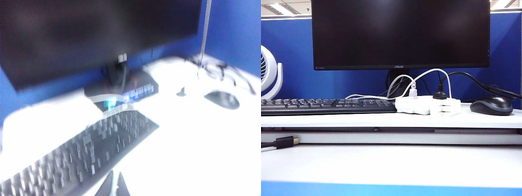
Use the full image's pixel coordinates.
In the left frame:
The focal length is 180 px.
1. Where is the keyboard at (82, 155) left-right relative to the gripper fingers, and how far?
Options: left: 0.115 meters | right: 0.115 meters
left: 0.115 meters
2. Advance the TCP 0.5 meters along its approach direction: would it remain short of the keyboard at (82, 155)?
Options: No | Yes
No
